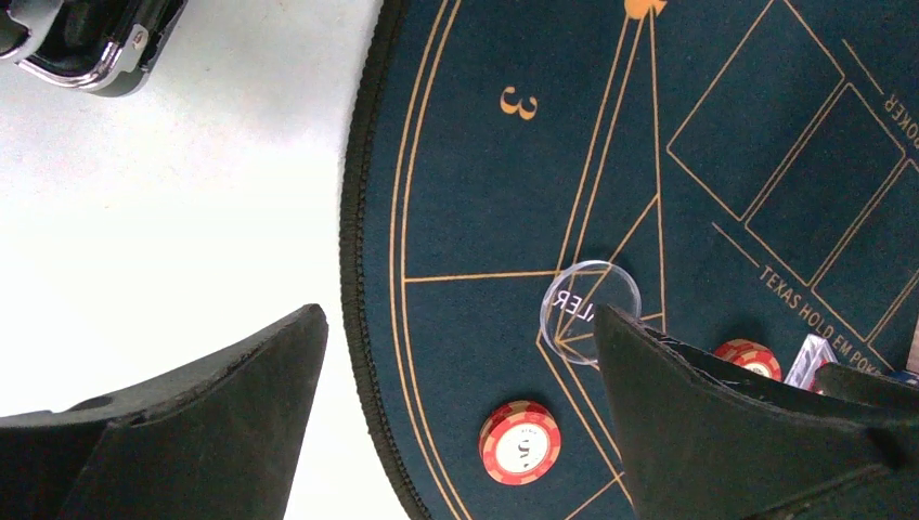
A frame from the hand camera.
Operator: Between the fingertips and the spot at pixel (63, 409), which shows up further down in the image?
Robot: The spot at pixel (63, 409).
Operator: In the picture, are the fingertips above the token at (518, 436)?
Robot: Yes.
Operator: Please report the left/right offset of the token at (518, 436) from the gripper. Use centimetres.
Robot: Right: 2.9 cm.
